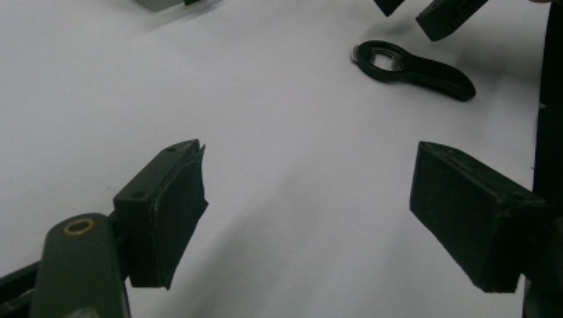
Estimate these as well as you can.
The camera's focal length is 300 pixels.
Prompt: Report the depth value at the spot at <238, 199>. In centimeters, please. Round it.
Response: 15 cm or so.

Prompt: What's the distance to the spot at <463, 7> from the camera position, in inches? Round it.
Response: I'd estimate 8 in.

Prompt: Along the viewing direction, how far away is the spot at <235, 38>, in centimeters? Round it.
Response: Somewhere near 23 cm.

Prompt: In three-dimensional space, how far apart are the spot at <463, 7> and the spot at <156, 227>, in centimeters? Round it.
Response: They're about 22 cm apart.

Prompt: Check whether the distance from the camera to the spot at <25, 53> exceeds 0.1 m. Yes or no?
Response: yes

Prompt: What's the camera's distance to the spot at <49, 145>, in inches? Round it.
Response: Depth: 6 in.

